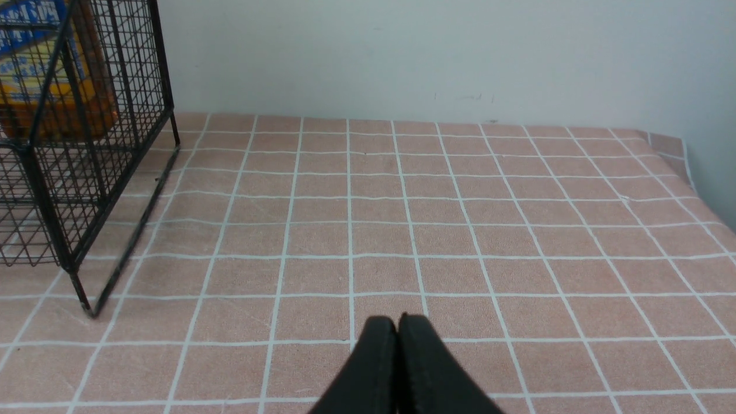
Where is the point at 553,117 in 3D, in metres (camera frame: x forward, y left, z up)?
(0.631, -0.221, 0.107)

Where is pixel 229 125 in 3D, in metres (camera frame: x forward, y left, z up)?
(0.610, 0.157, 0.092)

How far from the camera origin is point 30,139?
272mm

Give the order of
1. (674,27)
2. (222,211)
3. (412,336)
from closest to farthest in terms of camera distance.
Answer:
(412,336) < (222,211) < (674,27)

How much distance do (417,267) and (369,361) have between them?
0.326m

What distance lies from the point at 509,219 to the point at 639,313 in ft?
0.435

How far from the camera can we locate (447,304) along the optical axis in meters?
0.381

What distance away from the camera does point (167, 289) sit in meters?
0.385

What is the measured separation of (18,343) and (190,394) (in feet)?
0.406

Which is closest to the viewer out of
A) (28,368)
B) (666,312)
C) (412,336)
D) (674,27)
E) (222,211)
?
(412,336)

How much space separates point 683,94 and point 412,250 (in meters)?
0.411

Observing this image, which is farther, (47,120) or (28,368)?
(47,120)

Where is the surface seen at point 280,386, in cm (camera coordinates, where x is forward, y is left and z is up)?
(31.9, 5.3, -10.8)

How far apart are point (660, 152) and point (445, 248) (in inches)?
13.02

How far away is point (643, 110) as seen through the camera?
622mm

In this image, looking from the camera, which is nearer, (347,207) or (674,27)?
(347,207)

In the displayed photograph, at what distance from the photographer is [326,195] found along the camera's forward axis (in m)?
0.496

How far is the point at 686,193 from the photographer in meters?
0.524

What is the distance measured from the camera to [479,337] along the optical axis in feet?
1.169

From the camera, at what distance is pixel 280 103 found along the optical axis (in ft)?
2.004

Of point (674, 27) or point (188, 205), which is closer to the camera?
point (188, 205)

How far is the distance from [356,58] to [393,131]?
0.091m

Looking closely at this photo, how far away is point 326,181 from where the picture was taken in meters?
0.518
